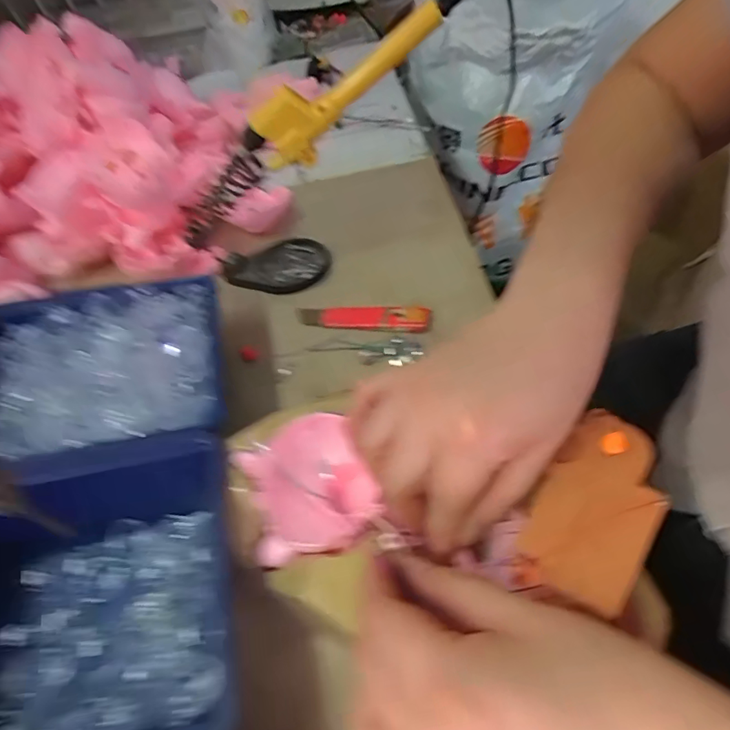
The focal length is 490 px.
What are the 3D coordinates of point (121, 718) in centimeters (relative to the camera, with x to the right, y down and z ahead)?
(-11.3, 16.4, 22.6)

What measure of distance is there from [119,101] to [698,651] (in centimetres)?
65.7

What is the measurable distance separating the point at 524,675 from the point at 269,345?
0.287 meters

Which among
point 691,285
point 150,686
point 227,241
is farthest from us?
point 691,285

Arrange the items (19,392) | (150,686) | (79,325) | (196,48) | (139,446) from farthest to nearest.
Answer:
(196,48), (79,325), (19,392), (139,446), (150,686)

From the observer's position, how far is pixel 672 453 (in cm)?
31.4

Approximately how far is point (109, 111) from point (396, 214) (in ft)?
1.017

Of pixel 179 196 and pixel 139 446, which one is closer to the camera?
pixel 139 446

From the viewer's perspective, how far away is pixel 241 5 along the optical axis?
2.417 ft

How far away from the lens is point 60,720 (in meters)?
0.230

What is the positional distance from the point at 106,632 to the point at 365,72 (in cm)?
37.2

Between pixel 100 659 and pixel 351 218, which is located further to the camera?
pixel 351 218

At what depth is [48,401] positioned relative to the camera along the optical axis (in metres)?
0.303

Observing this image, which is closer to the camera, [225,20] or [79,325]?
[79,325]

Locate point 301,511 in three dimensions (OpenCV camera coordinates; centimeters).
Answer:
(-3.3, 7.7, 25.5)

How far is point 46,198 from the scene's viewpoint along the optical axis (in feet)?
1.436

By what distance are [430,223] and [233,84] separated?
0.509 meters

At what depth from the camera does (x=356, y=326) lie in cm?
38.2

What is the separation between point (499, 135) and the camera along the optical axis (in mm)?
705

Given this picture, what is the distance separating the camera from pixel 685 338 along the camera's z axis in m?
0.428

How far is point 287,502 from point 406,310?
0.593ft

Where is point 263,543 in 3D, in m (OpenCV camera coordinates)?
(-0.052, 0.091, 0.249)

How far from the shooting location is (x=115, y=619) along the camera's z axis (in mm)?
262
